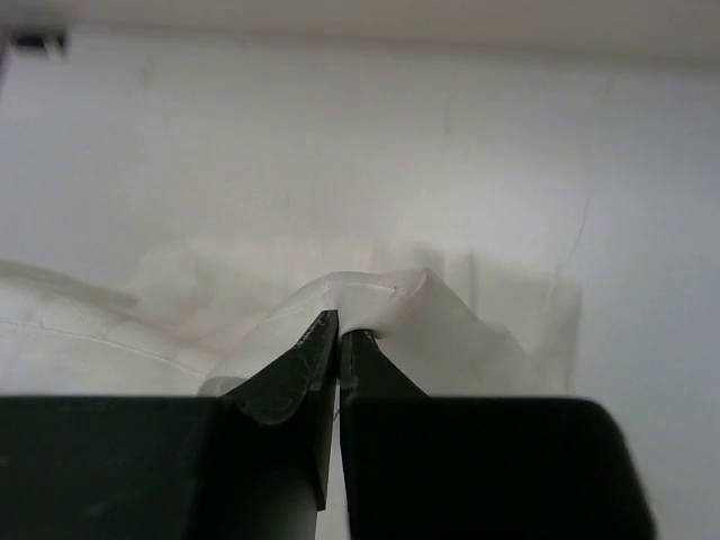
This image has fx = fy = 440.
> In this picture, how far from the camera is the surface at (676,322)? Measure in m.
0.335
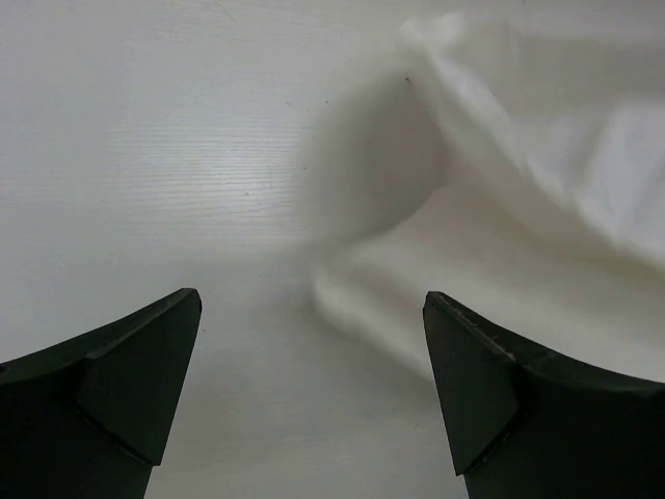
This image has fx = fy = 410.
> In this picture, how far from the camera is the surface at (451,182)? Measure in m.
0.408
